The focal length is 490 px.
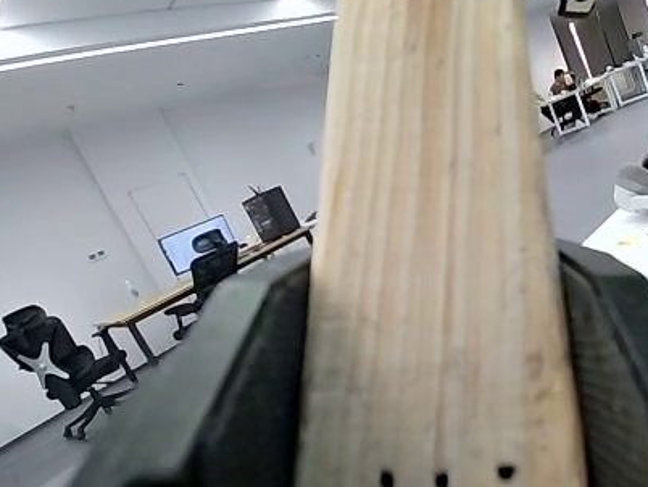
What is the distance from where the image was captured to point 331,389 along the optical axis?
0.073 m

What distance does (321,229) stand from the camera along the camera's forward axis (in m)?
0.084

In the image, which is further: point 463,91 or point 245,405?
point 463,91

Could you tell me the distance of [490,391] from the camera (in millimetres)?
68

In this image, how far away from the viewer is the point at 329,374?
7.4cm

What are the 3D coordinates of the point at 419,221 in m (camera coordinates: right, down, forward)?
(0.016, -0.004, 0.080)

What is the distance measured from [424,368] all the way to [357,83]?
55 millimetres

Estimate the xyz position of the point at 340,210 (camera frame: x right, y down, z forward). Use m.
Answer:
(0.003, -0.006, 0.084)

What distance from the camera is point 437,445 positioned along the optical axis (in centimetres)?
6.7

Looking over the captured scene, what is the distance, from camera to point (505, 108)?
8.4 cm

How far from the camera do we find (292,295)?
74 millimetres

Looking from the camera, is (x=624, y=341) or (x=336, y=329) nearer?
(x=624, y=341)

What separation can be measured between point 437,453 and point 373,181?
45 millimetres

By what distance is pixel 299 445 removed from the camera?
0.072m

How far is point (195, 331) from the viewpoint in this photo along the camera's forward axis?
67 millimetres

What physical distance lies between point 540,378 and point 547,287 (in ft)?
0.045

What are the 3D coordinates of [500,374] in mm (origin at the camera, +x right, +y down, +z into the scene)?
(26, 19, 68)

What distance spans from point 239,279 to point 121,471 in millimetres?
29

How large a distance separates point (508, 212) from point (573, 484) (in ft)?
0.134
